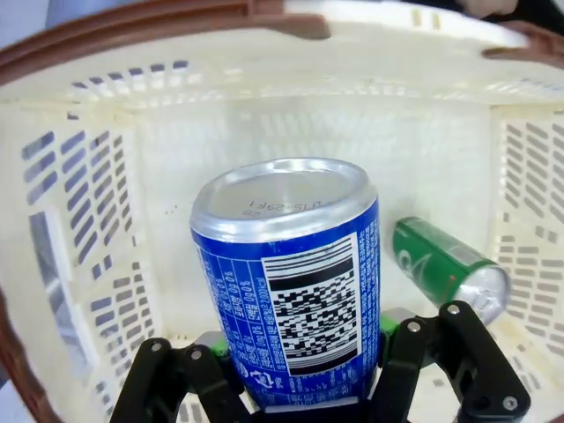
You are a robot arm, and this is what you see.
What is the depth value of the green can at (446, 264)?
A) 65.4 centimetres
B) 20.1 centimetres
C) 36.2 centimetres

B

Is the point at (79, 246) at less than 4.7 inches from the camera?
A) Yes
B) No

B

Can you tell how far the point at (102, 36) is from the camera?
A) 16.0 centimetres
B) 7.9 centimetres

B

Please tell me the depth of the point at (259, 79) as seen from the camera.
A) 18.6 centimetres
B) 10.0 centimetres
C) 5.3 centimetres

A

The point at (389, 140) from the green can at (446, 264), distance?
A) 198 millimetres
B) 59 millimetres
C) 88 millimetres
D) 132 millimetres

D

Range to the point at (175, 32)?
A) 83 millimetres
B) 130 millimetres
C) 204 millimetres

A

